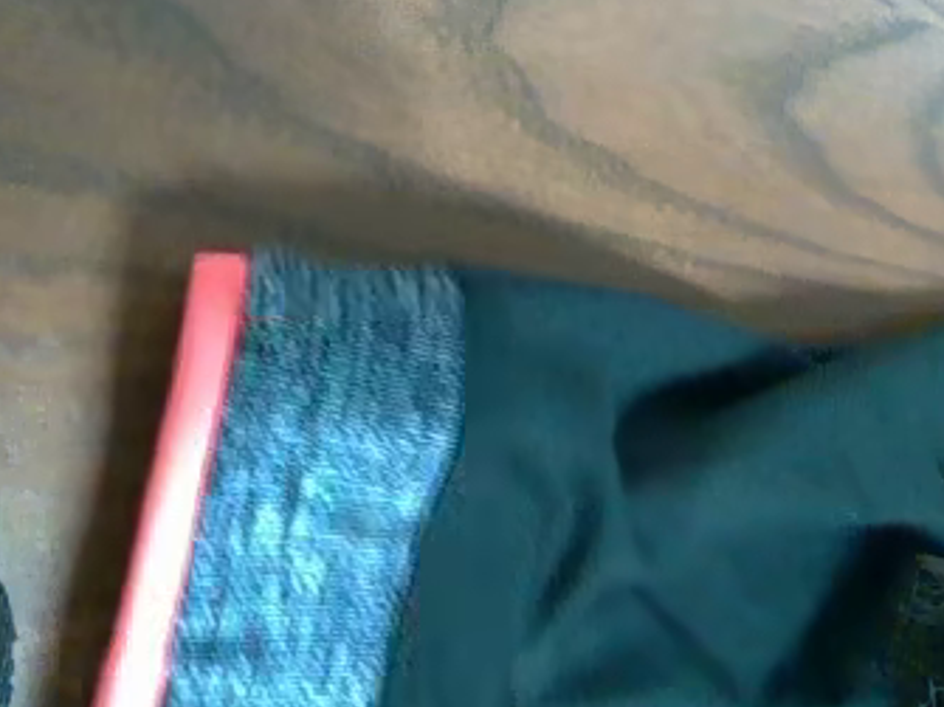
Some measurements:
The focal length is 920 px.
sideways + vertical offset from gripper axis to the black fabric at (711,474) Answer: right by 6.7cm; down by 6.2cm
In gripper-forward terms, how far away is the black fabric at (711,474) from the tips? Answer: 10.2cm
